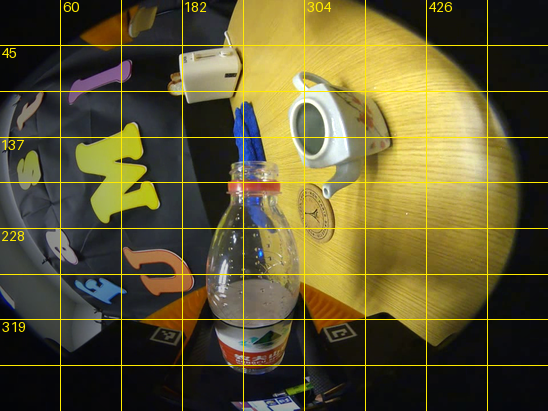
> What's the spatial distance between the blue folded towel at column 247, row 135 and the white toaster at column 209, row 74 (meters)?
roughly 0.205 metres
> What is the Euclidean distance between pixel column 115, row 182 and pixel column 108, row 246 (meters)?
roughly 0.331 metres
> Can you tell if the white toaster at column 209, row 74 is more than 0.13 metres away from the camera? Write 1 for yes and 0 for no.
1
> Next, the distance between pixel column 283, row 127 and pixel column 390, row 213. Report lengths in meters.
roughly 0.233 metres
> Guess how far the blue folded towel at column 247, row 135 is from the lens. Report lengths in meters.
roughly 0.388 metres
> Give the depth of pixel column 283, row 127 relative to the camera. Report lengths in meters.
roughly 0.286 metres
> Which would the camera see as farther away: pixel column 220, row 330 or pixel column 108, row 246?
pixel column 108, row 246
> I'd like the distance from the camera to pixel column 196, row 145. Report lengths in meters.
roughly 0.518 metres
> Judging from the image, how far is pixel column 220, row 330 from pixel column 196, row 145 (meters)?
roughly 0.572 metres
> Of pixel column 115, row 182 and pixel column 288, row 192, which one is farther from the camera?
pixel column 115, row 182
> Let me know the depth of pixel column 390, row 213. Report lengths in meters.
roughly 0.137 metres
